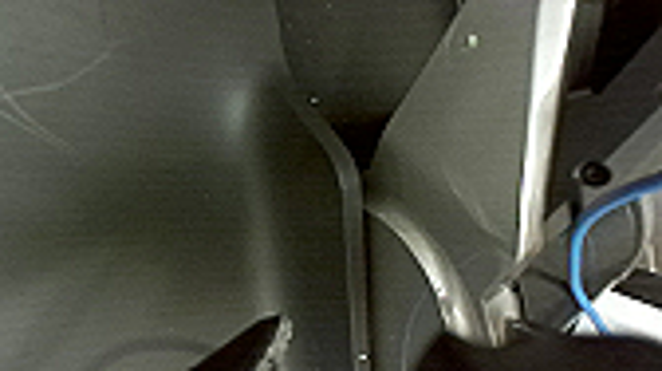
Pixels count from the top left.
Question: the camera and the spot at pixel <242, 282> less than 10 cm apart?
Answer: No.

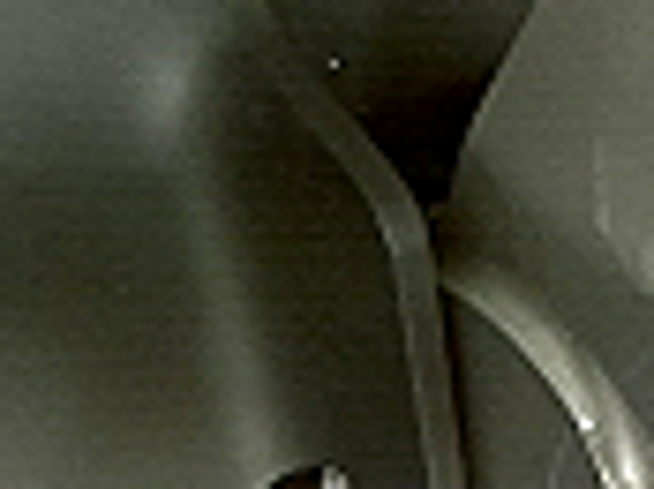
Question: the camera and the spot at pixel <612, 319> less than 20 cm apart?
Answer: Yes.

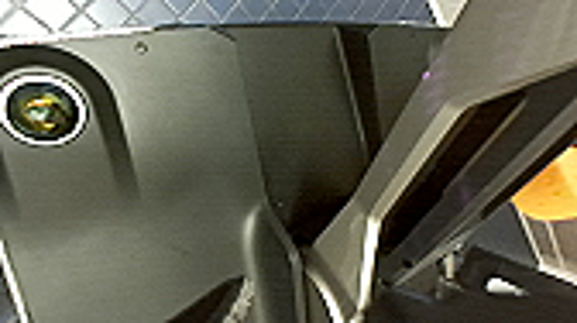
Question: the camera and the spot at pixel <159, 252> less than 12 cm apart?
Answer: No.

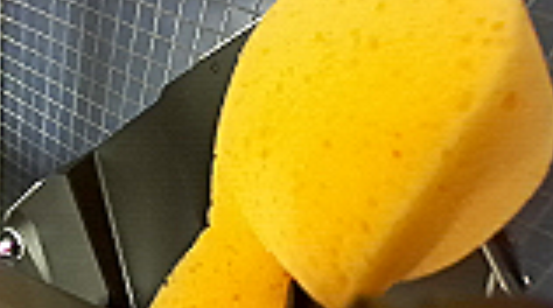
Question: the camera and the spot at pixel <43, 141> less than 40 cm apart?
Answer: No.

